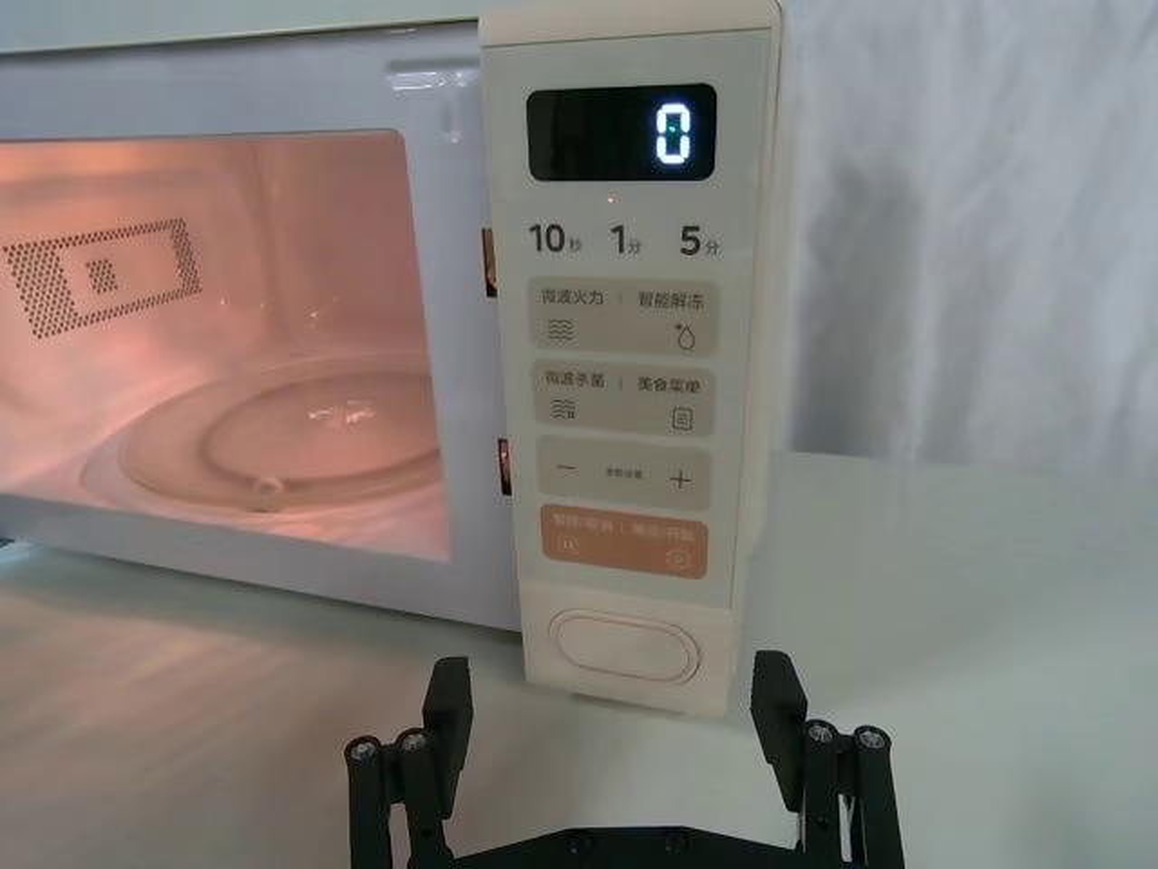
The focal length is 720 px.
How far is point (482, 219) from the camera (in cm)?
21.5
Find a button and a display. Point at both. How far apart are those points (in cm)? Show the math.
Button: pixel (634, 647), depth: about 26.5 cm
Display: pixel (597, 134), depth: about 19.5 cm
Difference in the image plane: about 16.1 cm
Depth difference = 26.5 - 19.5 = 7.0 cm
Straight-line distance = sqrt(difference in the image plane^2 + depth difference^2) = sqrt(16.1^2 + 7.0^2) = 17.6 cm
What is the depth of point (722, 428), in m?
0.219
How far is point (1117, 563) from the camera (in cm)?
37.8
